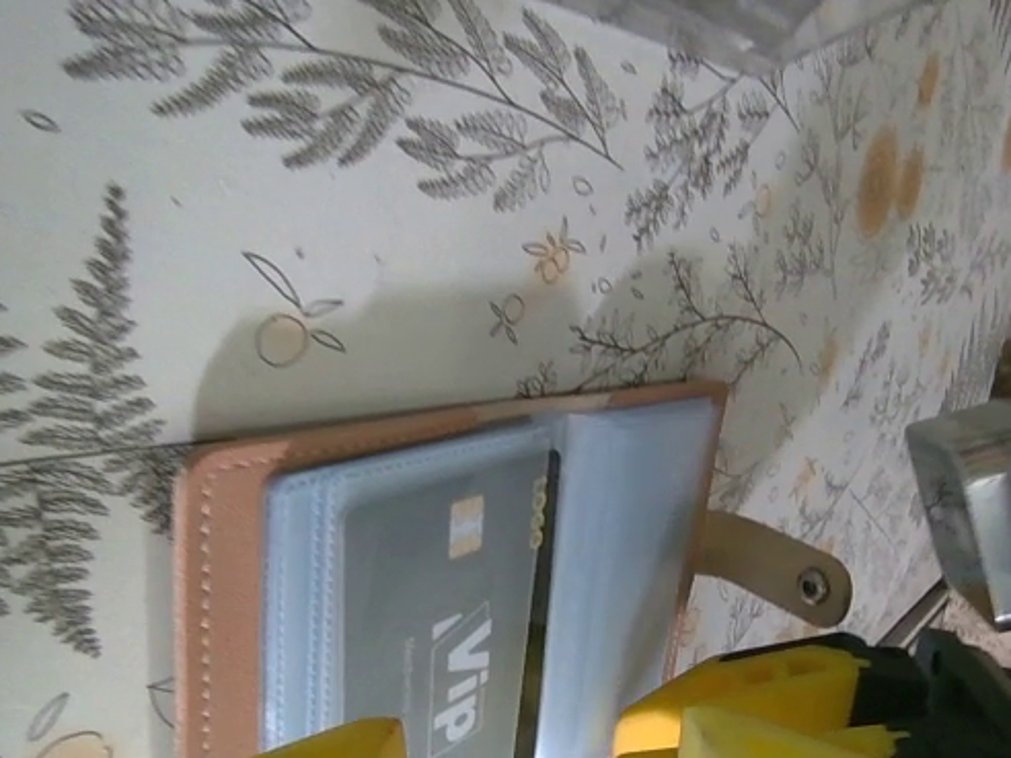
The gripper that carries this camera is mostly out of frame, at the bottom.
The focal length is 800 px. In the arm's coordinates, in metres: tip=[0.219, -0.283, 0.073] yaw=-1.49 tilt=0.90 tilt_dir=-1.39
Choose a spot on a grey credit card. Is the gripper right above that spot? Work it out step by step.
Grey credit card: pixel (442, 551)
Going straight down, the gripper lands at: (295, 617)
Error right in the image ≈ 0.031 m
Error up in the image ≈ -0.002 m
Image right, in the arm's axes = (cos(yaw), sin(yaw)) = (cos(-1.49), sin(-1.49)) = (0.081, -0.997)
Image up, in the arm's axes = (-sin(yaw), cos(yaw)) = (0.997, 0.081)
Move = error right × image right + error up × image up = 0.031 × (0.081, -0.997) + (-0.002) × (0.997, 0.081) = (0.001, -0.031) m
New position = tip + move = (0.219, -0.283) + (0.001, -0.031) = (0.220, -0.314) m
Length of the move = √(0.001² + (-0.031)²) = 0.031 m
Lined up (within 0.02 m)? 0.031 ≥ 0.02, so no
